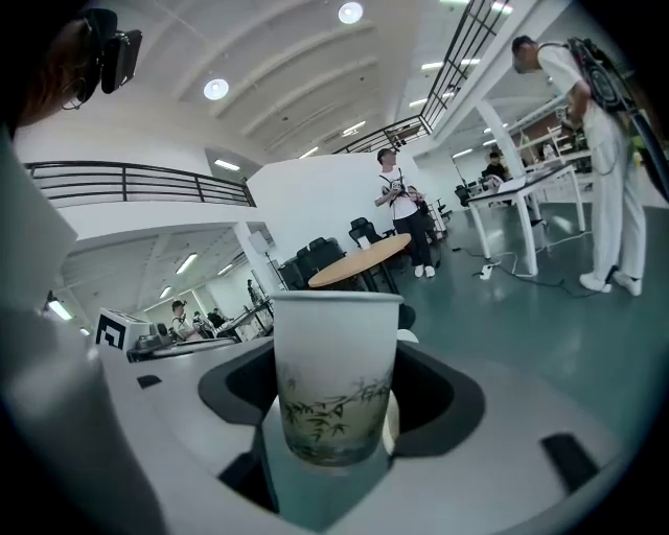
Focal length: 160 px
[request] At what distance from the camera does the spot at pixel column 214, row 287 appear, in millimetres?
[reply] 7093 millimetres.
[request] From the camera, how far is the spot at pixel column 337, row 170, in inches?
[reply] 121.7 inches.
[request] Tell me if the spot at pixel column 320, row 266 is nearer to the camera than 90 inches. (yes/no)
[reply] No.
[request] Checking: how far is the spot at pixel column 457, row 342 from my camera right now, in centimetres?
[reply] 83.8 centimetres.
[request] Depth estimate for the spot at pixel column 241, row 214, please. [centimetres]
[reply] 319.1 centimetres.
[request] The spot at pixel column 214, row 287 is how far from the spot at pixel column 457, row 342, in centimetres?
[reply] 952.5 centimetres.
